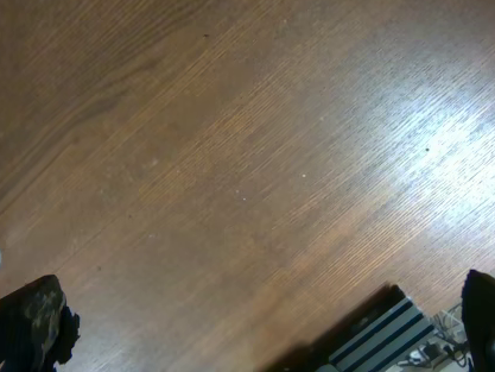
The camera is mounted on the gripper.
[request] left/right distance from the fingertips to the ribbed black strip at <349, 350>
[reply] 10.2 cm right
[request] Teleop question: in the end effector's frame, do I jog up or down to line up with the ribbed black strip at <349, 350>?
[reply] down
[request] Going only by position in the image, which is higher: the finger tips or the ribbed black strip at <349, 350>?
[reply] the finger tips
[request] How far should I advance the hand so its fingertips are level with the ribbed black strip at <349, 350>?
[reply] 20.5 cm
